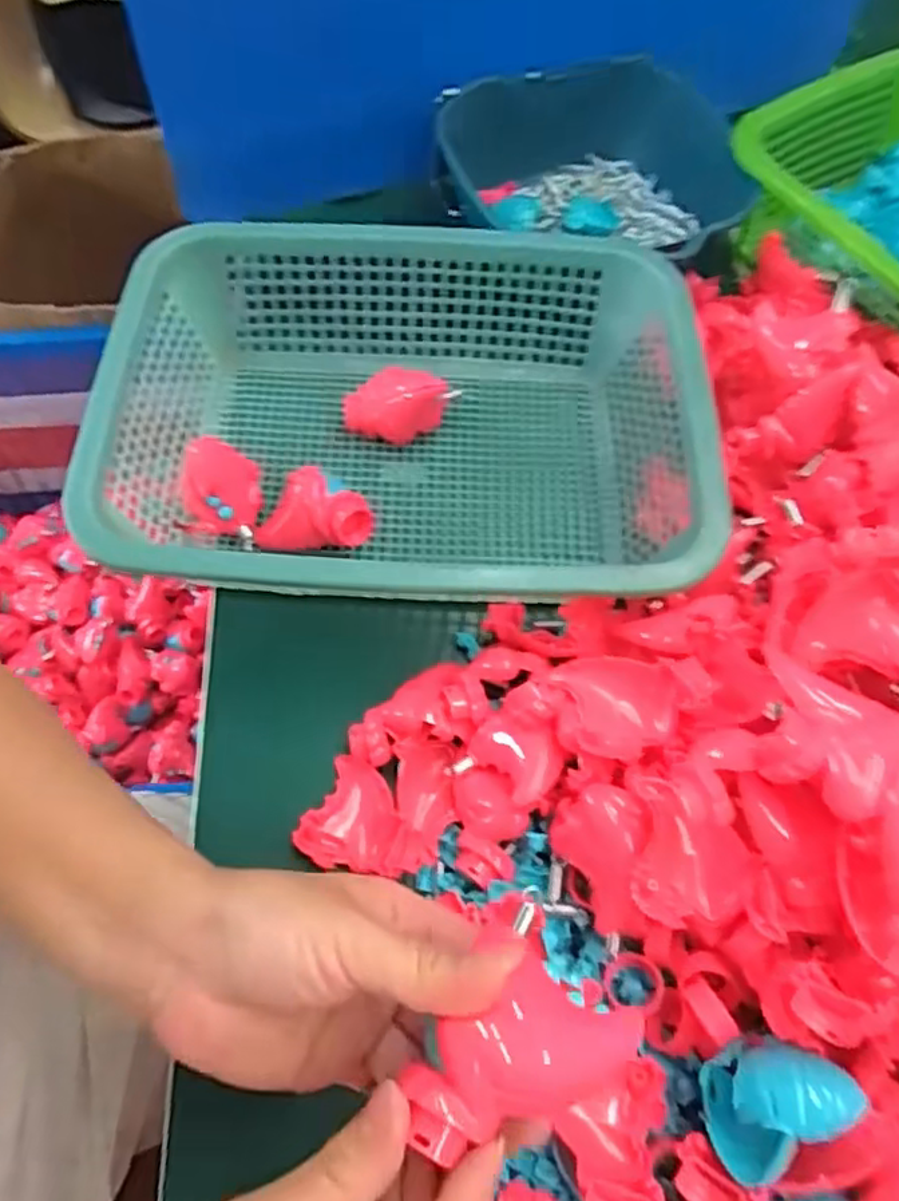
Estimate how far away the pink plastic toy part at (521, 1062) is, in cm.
24.2
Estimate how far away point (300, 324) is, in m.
0.439
